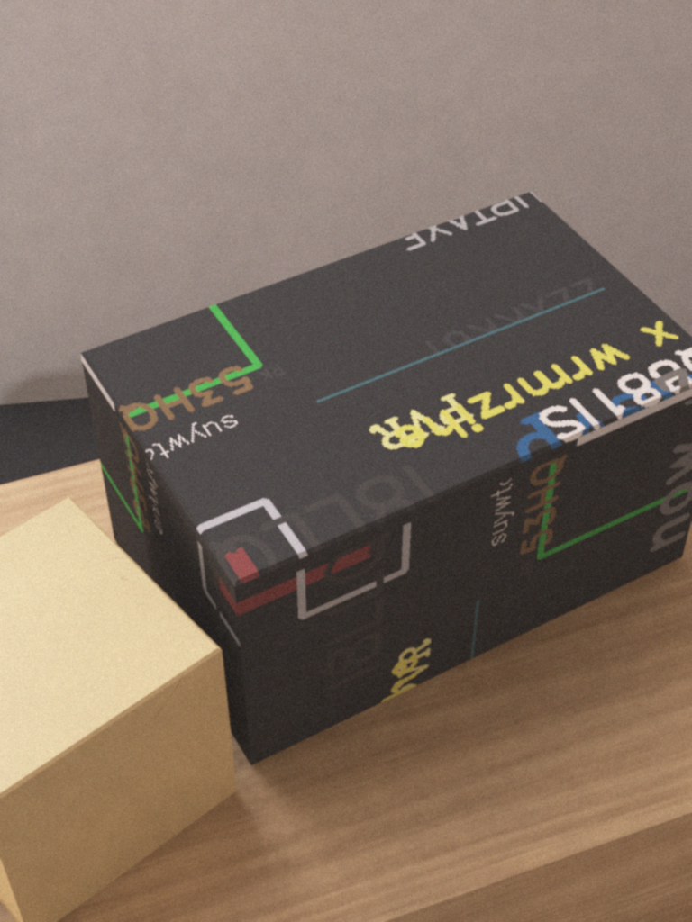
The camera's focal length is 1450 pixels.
the box seen at (397, 460) depth from viewpoint: 31.0 cm
range offset the spot at (206, 299) behind the spot at (415, 424): 51.1 cm
farthest of the spot at (560, 654) and the spot at (3, 880): The spot at (560, 654)
the spot at (391, 184) depth estimate: 78.6 cm
the spot at (280, 526) z-depth: 29.7 cm
the spot at (468, 537) camera range: 32.0 cm
